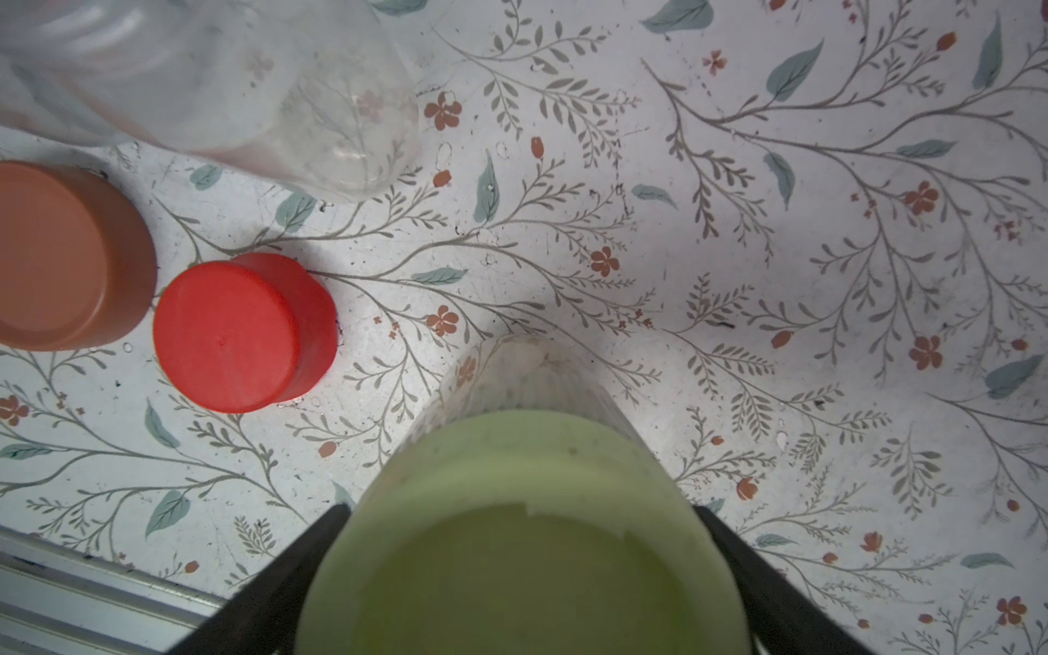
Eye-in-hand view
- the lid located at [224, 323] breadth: 6.3 centimeters
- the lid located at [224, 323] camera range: 16.0 centimeters
